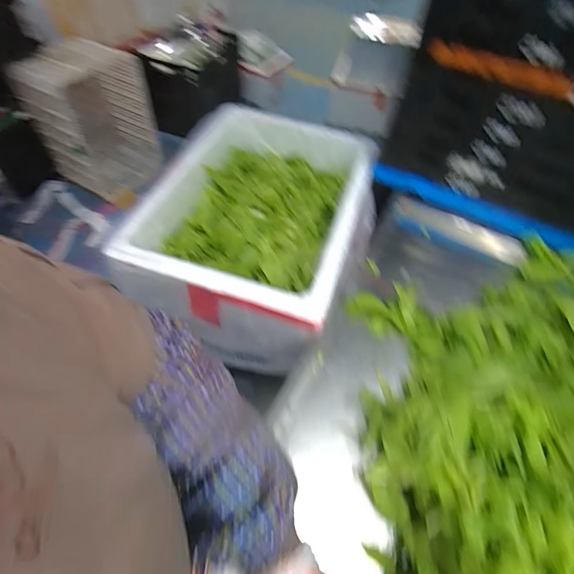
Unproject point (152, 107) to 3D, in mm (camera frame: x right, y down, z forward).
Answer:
(-773, -1031, 1967)

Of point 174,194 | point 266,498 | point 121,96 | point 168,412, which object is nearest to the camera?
point 266,498

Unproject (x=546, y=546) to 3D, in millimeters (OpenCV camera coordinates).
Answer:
(241, 241, 317)

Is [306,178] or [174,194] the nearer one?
[174,194]

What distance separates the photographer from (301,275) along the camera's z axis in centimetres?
68.5

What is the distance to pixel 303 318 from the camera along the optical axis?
1.746ft

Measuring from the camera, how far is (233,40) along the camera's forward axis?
2130mm

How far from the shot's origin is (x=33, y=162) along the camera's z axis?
1.795 meters

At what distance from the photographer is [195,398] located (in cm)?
31.1

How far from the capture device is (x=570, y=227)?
2.116 ft

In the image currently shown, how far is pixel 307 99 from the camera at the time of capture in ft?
6.550

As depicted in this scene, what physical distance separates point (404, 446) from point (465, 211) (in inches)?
19.84

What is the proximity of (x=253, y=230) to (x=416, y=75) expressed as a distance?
0.426 meters

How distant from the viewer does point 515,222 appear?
0.678 metres

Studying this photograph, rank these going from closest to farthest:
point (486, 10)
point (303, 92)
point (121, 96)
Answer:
1. point (486, 10)
2. point (121, 96)
3. point (303, 92)

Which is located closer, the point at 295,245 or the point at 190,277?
the point at 190,277

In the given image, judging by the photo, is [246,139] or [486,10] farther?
[246,139]

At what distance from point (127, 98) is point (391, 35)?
55.72 inches

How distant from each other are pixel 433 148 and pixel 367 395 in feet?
1.652

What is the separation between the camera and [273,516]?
26.9 centimetres

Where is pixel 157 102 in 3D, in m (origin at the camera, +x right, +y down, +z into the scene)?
(-0.762, -1.083, 2.009)

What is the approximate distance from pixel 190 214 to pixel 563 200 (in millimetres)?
732

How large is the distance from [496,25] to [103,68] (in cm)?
183.9
